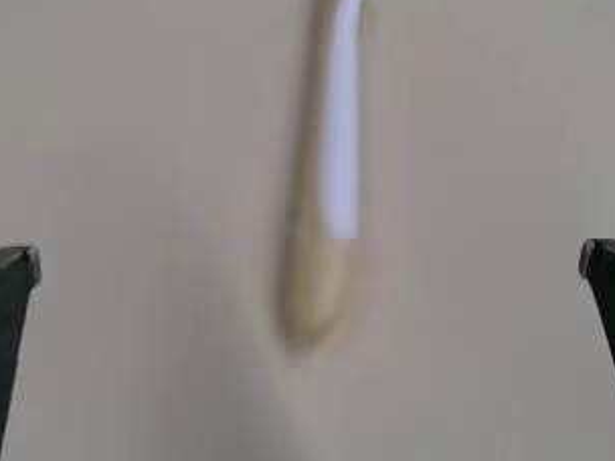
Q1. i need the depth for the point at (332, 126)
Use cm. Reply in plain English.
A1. The depth is 20.9 cm.

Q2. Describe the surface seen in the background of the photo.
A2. It is a plain, smooth, greyish surface.

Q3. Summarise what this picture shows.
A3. A blurry, long tan object with a pale strip along it is seen against a plain grey surface, with dark gripper fingertips at both sides.

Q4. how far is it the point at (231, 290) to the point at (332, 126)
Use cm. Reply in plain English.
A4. approx 5.5 cm

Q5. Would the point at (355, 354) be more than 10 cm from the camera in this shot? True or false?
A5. true

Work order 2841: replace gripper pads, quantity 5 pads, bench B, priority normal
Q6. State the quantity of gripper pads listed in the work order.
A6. 5 pads

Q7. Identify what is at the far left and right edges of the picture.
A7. Dark gripper fingertips

